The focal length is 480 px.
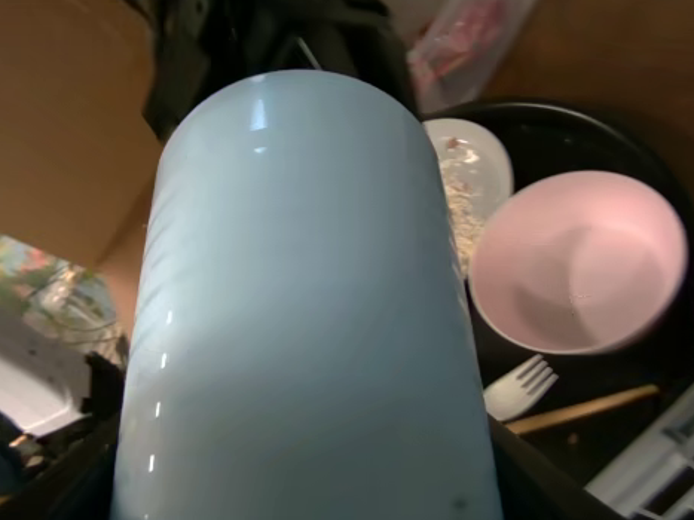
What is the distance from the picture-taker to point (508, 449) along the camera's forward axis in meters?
0.09

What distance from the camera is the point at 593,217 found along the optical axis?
0.34 meters

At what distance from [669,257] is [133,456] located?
0.32 metres

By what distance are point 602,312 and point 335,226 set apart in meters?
0.30

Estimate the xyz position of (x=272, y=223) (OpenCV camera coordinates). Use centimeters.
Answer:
(-1.2, -0.6, 7.7)

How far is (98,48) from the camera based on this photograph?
2.342 ft

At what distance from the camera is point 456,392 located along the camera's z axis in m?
0.08

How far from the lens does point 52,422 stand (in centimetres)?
38.6

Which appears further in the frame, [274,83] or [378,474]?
[274,83]

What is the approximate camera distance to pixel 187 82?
0.520ft

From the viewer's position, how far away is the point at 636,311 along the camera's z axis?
0.31 meters

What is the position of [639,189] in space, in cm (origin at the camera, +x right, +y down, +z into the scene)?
(17.4, -4.2, 30.4)

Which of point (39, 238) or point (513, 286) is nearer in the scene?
point (513, 286)

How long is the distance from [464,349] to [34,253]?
263.1 cm

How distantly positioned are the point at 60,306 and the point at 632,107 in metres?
2.56

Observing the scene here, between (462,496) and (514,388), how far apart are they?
0.29 meters

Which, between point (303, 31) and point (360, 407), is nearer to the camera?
point (360, 407)

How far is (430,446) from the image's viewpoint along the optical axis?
2.78 inches

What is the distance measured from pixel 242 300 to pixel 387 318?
2.2 centimetres

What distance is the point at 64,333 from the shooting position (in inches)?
91.15

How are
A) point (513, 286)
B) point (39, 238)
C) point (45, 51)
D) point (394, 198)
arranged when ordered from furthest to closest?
1. point (39, 238)
2. point (45, 51)
3. point (513, 286)
4. point (394, 198)

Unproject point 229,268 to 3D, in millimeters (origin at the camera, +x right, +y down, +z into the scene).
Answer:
(-19, 1, 76)

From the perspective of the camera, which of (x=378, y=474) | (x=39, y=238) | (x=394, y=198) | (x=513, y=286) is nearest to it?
(x=378, y=474)
